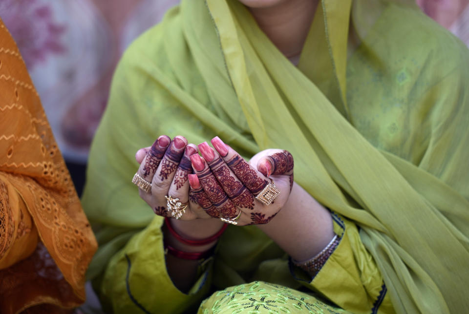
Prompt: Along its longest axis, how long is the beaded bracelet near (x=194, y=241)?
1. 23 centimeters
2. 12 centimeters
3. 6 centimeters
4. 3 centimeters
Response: 3. 6 centimeters

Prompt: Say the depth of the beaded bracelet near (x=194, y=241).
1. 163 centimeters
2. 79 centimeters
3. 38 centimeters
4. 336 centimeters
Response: 2. 79 centimeters

